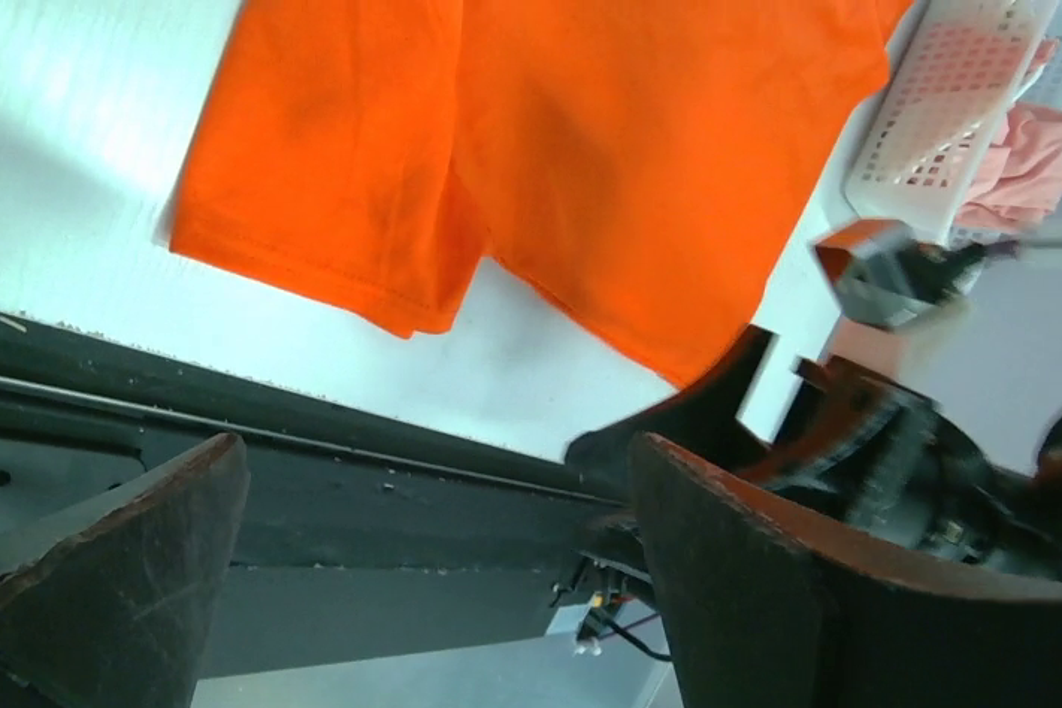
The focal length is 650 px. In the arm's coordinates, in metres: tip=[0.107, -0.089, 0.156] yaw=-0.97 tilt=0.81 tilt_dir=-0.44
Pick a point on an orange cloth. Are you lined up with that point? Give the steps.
Orange cloth: pixel (586, 141)
Spot straight below the gripper: (176, 280)
Gap right in the image: about 0.235 m
Gap up in the image: about 0.028 m
Image right, in the arm's axes = (cos(yaw), sin(yaw)) = (cos(-0.97), sin(-0.97)) = (0.565, -0.825)
Image up, in the arm's axes = (-sin(yaw), cos(yaw)) = (0.825, 0.565)
Move = gap right * image right + gap up * image up = 0.235 * (0.565, -0.825) + 0.028 * (0.825, 0.565) = (0.156, -0.178) m
Target = tip + move = (0.107, -0.089) + (0.156, -0.178) = (0.263, -0.267) m
Length of the move = sqrt(0.156^2 + (-0.178)^2) = 0.237 m
Lined up (within 0.02 m)? 0.237 >= 0.02, so no
